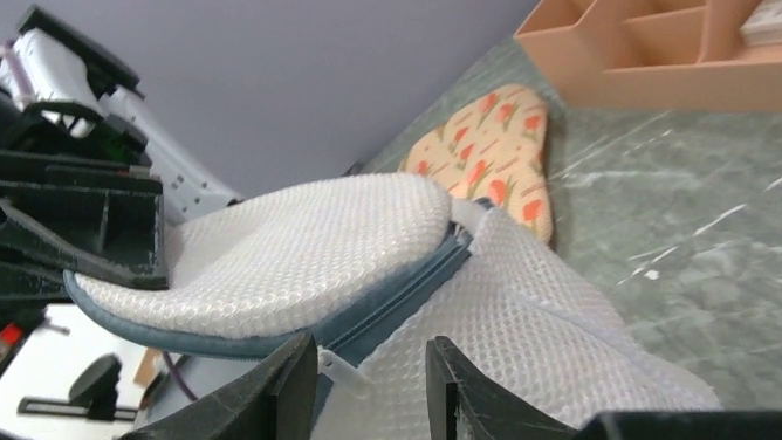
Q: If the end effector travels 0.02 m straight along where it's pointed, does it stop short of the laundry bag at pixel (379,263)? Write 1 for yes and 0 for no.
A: 1
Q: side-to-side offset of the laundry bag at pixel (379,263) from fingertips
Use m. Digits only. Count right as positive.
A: 0.002
